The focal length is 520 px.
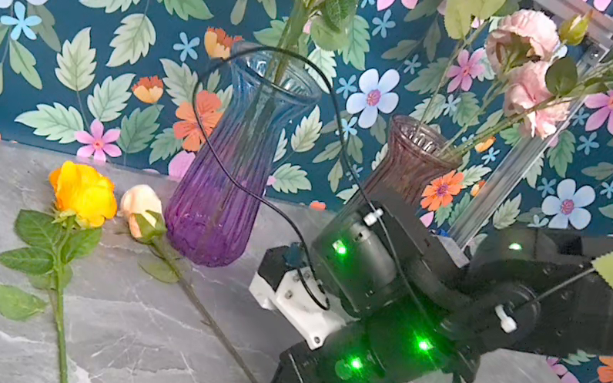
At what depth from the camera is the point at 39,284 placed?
461mm

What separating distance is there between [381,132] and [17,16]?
1.764ft

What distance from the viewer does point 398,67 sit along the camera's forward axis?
82.2 centimetres

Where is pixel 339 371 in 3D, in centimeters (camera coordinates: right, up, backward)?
(2.4, -13.1, -38.8)

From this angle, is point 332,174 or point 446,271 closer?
point 446,271

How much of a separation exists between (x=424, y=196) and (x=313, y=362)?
644mm

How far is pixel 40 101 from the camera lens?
2.064 ft

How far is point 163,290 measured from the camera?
53.7 cm

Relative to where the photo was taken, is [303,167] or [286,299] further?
[303,167]

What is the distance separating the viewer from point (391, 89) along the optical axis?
837 mm

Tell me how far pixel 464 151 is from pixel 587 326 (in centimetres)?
36.3

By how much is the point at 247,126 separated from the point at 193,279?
172 mm

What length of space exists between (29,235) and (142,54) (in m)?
0.261

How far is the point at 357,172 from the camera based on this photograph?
0.903 metres

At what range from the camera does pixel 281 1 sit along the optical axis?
69.2 cm

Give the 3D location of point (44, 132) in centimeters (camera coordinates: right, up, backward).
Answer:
(-33.7, 6.7, -65.0)

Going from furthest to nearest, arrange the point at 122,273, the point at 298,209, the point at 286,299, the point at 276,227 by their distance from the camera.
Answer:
the point at 298,209 > the point at 276,227 > the point at 122,273 > the point at 286,299

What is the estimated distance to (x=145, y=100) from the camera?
0.685 metres

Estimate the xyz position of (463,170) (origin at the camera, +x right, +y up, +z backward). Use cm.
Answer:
(28.4, 2.8, -100.5)

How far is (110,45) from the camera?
631 mm

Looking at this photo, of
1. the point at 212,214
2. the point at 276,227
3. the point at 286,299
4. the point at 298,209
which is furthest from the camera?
the point at 298,209

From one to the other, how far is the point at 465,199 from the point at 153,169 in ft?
2.027

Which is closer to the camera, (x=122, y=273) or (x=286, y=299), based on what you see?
(x=286, y=299)
